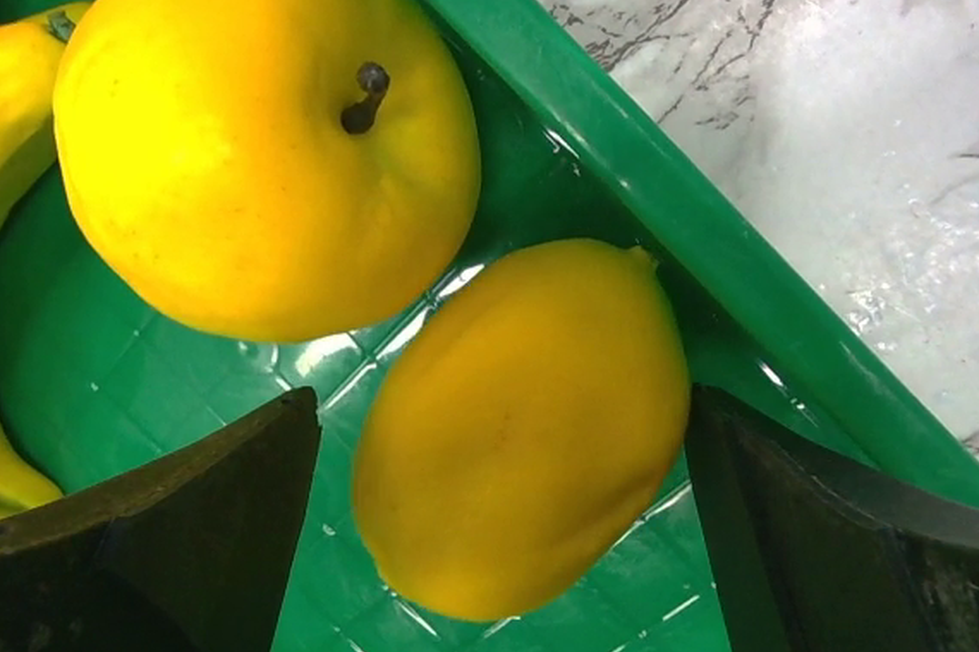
Scanning the image column by column from left to right, which do you reach first, the yellow lemon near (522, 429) or the banana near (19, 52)?
A) the banana
B) the yellow lemon
A)

If I poke the right side of the banana, as seen in the image, does it move closer to the yellow lemon?
A) yes
B) no
B)

